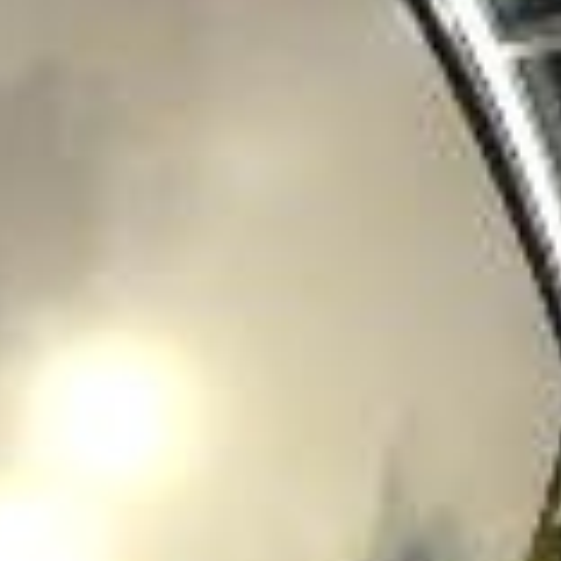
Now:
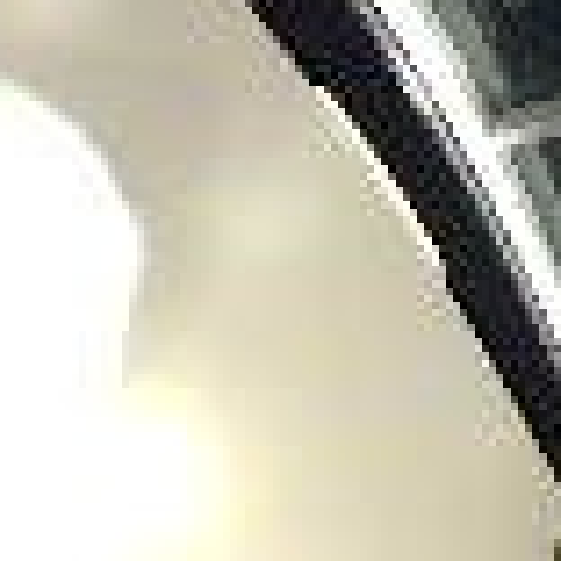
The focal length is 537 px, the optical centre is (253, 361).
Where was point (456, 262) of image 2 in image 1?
hidden
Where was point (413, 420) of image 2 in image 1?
[437, 248]
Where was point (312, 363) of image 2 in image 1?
[344, 154]
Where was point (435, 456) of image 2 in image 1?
[456, 293]
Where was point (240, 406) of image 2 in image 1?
[275, 174]
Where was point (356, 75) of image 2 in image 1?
out of view
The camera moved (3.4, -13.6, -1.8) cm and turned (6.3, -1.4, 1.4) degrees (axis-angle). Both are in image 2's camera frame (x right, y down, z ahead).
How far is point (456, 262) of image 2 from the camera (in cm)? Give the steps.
Same point in image 1: hidden, so can't triangulate
Depth ≈ 219.5 cm
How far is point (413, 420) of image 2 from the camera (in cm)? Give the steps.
Same point in image 1: (437, 248)
Lens distortion: too large to triangulate
Depth ≈ 60.2 cm
